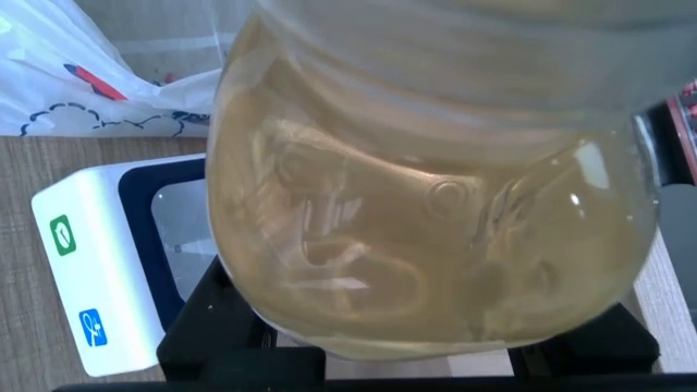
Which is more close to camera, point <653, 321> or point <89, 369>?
Point <89, 369>.

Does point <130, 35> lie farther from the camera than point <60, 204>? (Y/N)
Y.

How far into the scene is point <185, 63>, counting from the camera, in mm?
276mm.

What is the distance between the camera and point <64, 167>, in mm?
191mm.

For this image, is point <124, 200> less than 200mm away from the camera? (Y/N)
Y.

